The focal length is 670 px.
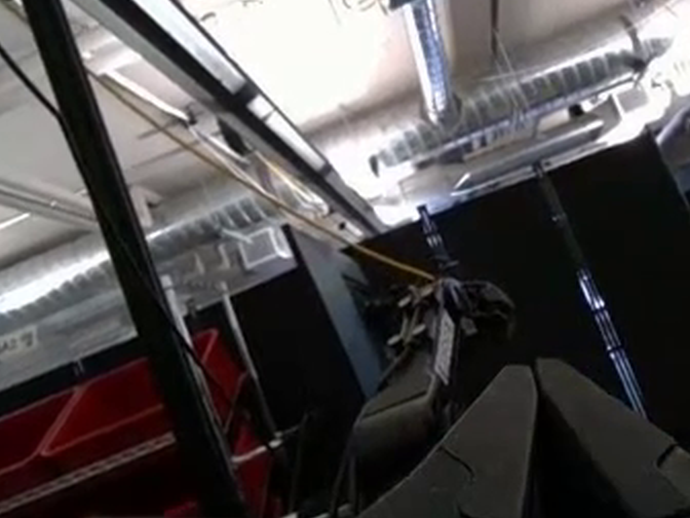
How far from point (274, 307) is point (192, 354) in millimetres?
1808

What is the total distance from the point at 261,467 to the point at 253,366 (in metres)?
0.496

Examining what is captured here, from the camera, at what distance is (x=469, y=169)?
5038 mm

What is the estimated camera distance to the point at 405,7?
10.715 ft

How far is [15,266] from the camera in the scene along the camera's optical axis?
4281mm

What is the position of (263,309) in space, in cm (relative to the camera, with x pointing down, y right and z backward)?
(19.3, -29.5, -262.7)

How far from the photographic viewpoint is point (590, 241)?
2.739m

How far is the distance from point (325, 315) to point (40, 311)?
3501 mm

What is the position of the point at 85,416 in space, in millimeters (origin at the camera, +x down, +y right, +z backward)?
(525, -848, -2388)

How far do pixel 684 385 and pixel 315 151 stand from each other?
201.9 centimetres

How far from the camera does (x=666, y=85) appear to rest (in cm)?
469.4

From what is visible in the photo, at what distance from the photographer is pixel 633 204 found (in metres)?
2.737

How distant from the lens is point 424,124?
433.7cm

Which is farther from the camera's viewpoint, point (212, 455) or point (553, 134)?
point (553, 134)

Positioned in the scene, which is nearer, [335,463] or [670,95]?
[335,463]

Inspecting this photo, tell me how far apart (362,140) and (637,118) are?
87.68 inches

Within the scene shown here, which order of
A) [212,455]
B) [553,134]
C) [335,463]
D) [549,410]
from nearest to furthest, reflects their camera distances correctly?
[549,410] → [212,455] → [335,463] → [553,134]

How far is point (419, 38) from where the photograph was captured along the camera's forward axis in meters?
3.485

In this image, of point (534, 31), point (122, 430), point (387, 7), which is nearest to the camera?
point (122, 430)

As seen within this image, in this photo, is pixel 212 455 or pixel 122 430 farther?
pixel 122 430

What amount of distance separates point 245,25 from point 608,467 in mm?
3215

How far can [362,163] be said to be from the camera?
4.304 meters

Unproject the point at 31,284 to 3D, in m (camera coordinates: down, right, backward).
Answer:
(0.153, -1.776, -4.216)
